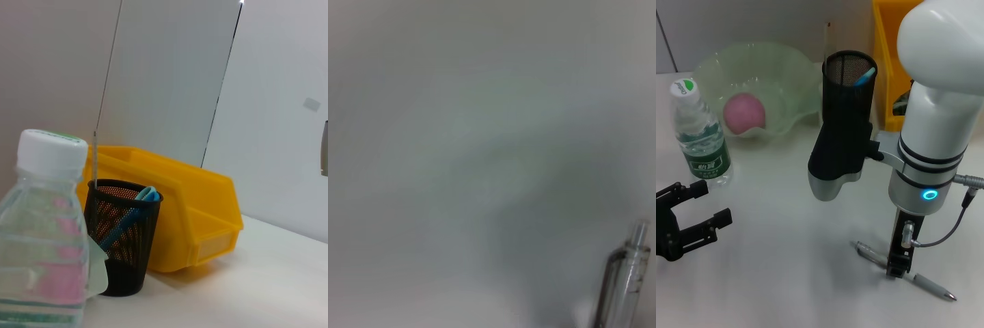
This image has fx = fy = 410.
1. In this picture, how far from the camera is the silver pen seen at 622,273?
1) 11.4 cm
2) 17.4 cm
2)
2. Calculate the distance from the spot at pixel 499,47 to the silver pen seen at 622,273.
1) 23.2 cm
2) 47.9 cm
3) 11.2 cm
3)
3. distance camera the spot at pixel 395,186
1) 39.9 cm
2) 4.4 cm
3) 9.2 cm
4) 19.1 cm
4)
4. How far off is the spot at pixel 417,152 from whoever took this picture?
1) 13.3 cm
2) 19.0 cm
2)
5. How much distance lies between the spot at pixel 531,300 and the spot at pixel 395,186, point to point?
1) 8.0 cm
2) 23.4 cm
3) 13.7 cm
1)
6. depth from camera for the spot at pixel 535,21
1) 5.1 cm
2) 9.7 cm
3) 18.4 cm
3)
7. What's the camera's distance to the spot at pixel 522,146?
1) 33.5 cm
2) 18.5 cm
2)
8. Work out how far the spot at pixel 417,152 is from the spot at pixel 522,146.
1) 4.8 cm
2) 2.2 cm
1)
